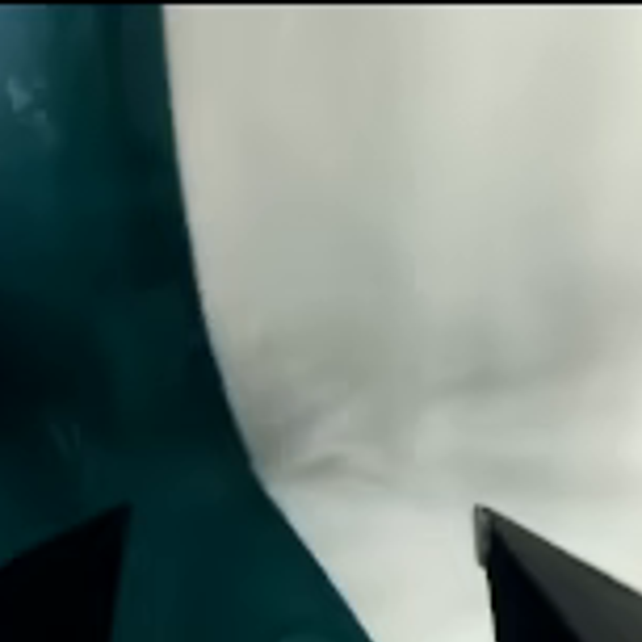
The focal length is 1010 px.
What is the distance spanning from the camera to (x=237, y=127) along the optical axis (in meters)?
0.149

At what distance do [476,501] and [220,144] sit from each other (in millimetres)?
81

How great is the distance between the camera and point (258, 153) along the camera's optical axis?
0.495ft

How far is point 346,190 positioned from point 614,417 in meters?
0.069

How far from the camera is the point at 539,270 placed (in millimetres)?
170

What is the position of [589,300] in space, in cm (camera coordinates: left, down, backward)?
(-4.6, -0.4, -17.4)

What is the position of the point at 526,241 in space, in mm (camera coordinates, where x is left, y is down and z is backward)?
(-34, -13, -167)

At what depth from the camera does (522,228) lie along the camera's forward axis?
16.7 cm

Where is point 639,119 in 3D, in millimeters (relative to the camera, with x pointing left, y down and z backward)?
(-51, -32, -165)

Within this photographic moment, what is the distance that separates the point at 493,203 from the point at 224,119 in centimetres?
4.6

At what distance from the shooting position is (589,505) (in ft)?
0.628

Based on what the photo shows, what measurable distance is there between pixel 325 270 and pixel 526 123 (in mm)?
39

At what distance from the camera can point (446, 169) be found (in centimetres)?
16.0

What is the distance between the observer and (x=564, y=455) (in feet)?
0.608

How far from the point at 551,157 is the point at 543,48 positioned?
17mm

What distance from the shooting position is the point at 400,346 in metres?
0.168

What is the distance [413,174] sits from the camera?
158mm
